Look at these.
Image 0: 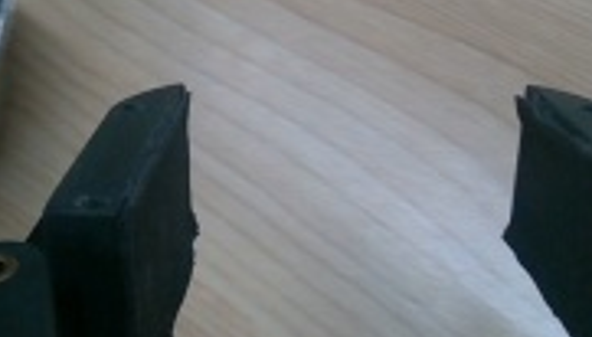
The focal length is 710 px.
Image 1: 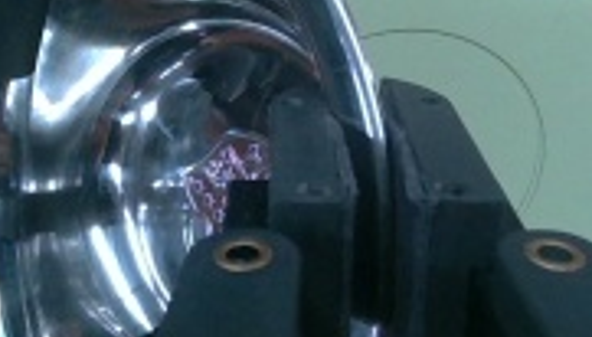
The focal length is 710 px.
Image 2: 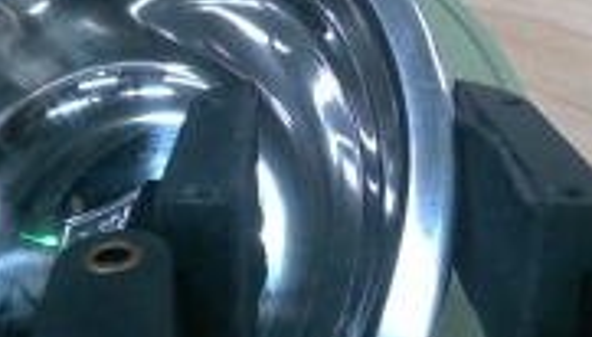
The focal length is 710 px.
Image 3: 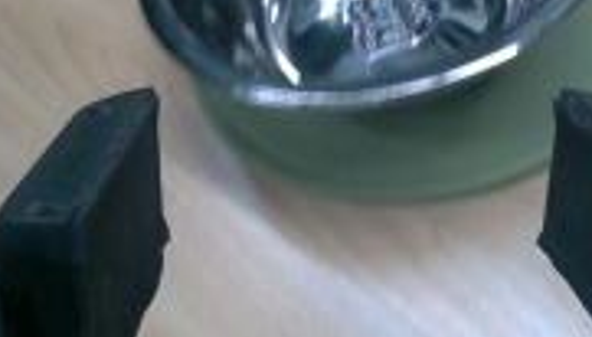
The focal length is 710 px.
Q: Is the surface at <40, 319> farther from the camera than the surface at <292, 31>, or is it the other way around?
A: the surface at <292, 31>
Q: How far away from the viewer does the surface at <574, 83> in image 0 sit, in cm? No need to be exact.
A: 17 centimeters
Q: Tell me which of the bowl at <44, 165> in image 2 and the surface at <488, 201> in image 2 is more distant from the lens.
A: the bowl at <44, 165> in image 2
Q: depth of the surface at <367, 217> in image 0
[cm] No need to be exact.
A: 16 centimeters
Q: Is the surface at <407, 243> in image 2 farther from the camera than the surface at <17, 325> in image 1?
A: no
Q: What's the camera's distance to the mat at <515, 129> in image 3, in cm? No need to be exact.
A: 20 centimeters
